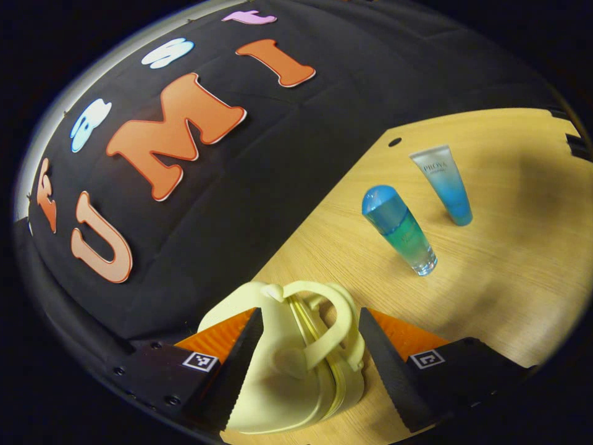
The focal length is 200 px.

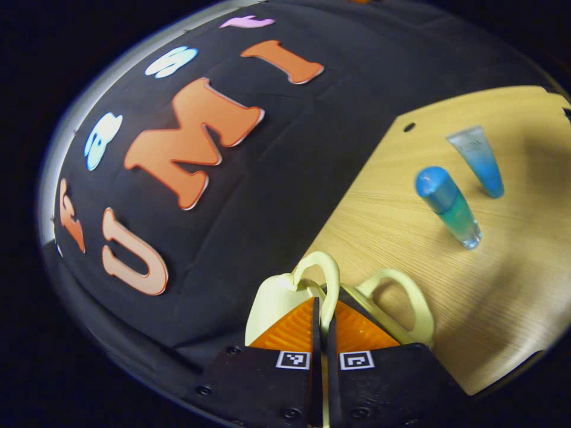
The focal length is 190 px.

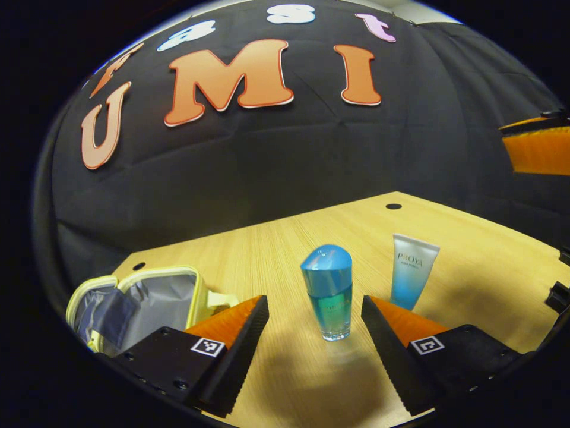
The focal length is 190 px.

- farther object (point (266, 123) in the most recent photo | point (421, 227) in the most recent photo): Point (266, 123) in the most recent photo
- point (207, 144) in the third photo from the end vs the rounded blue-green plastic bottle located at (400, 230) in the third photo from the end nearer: The rounded blue-green plastic bottle located at (400, 230) in the third photo from the end
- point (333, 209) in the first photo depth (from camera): 56.5 cm
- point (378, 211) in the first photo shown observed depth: 15.4 cm
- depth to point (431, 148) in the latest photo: 53.6 cm
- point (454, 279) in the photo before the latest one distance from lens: 16.2 cm
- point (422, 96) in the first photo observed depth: 43.8 cm
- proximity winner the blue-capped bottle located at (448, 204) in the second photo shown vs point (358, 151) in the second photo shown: The blue-capped bottle located at (448, 204) in the second photo shown
